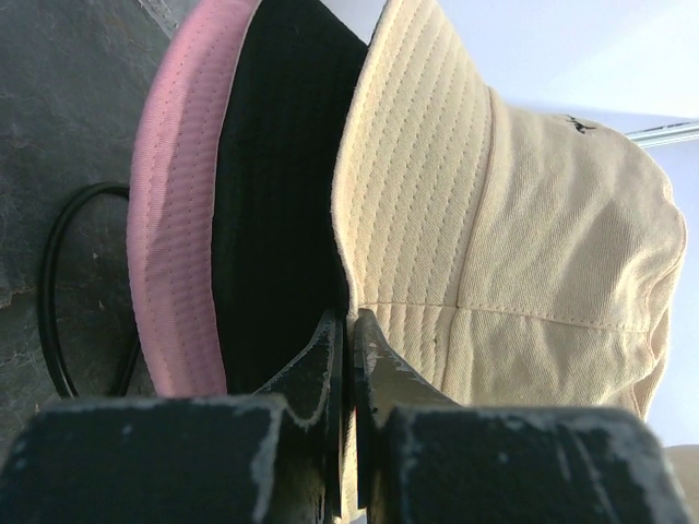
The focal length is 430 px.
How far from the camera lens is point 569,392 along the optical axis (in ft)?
0.59

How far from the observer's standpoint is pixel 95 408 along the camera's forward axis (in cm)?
3.4

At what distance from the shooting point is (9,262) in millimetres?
155

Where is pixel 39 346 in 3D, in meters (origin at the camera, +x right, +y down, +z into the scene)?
(-0.122, 0.033, 0.162)

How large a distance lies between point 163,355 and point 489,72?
0.53m

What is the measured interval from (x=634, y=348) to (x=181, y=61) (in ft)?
0.69

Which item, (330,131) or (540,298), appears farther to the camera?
(540,298)

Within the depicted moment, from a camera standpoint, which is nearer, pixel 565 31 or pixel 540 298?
pixel 540 298

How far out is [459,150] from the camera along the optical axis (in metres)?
0.18

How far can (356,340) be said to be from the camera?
4.41 inches

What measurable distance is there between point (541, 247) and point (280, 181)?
4.46 inches

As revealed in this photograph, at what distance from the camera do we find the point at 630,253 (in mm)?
181

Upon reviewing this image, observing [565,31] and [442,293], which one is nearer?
[442,293]

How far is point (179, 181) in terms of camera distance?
13.3cm

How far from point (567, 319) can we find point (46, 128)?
0.24m

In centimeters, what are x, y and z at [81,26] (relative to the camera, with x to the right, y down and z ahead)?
(-14.5, -12.4, 22.3)

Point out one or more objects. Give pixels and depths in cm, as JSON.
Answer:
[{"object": "black hat", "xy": [273, 197], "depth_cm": 14.9}, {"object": "pink hat", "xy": [175, 218], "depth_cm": 13.2}]

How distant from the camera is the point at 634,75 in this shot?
0.62 metres
